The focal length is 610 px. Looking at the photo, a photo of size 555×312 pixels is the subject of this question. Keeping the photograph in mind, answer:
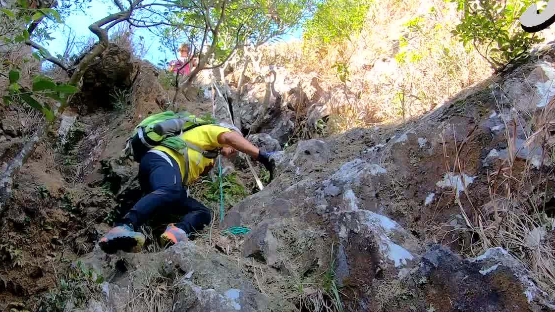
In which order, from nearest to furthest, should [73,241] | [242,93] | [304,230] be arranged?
[304,230]
[73,241]
[242,93]

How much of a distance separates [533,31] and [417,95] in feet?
6.99

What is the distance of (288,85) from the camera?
8.30 m

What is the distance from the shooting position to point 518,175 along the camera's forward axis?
385 cm

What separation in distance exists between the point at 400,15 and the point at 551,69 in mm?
6384

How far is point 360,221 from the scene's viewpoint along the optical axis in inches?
143

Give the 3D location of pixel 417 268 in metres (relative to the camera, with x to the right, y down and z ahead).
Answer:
(0.70, 0.56, 3.06)

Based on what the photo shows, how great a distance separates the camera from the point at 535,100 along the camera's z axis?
432cm

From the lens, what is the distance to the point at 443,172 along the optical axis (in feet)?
14.1

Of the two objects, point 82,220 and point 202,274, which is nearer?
point 202,274

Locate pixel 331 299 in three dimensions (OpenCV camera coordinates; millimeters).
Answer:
(316, 848, 3577)

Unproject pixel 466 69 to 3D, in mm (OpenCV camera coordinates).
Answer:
(2082, -954, 6843)

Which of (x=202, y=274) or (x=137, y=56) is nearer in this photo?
(x=202, y=274)

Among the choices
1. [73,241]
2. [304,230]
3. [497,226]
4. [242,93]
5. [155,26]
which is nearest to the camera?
[497,226]

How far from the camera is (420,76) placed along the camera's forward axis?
7414 mm

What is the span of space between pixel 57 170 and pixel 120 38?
92.8 inches

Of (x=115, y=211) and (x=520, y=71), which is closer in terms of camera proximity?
(x=520, y=71)

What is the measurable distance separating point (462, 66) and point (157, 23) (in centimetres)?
356

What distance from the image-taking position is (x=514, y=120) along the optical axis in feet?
13.5

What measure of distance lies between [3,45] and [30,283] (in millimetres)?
3439

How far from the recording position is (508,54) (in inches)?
194

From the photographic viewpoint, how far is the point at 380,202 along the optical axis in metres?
4.38

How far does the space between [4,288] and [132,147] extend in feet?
5.81
